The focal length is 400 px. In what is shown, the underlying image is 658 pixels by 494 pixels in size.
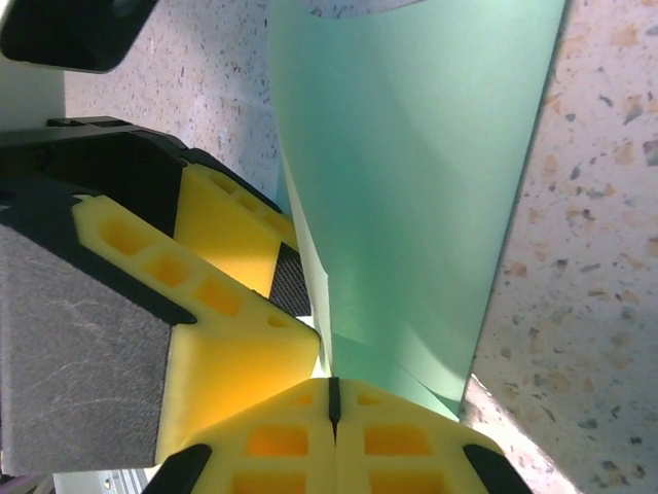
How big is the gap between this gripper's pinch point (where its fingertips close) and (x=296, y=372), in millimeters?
12

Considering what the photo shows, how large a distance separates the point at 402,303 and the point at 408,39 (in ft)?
0.237

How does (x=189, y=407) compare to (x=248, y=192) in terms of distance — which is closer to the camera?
(x=189, y=407)

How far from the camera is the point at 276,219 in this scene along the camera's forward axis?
0.141 metres

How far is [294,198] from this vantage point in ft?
0.494

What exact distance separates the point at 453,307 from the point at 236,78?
139 millimetres

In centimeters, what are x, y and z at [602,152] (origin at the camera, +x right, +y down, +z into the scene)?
(5.2, -1.9, 7.6)

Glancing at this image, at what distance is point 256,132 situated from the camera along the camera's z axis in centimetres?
16.8

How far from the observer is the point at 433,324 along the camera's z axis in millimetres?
107

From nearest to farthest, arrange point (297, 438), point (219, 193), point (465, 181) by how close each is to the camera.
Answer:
1. point (297, 438)
2. point (465, 181)
3. point (219, 193)

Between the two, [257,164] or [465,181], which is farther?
[257,164]

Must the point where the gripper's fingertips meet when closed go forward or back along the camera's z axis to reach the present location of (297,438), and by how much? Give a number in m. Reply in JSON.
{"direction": "back", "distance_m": 0.023}

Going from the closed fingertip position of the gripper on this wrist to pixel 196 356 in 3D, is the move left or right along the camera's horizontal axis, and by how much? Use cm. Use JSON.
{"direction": "left", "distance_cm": 2.6}

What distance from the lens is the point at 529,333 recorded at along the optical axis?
88mm

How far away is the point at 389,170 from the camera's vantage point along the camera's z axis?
115mm

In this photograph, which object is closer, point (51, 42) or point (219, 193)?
point (51, 42)

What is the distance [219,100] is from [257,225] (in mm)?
94

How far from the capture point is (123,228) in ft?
0.279

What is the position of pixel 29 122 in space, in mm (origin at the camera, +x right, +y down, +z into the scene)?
(-81, -34, 107)

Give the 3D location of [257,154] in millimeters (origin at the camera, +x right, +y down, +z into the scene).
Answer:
(-31, -40, 169)

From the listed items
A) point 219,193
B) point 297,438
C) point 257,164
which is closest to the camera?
point 297,438

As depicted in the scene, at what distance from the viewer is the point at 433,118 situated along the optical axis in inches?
4.08

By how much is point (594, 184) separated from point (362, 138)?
6.5cm

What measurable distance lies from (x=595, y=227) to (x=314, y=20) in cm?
11.1

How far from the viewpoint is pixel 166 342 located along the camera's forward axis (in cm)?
7.3

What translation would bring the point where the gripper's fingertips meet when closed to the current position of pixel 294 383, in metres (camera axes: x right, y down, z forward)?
(-0.010, -0.002, 0.007)
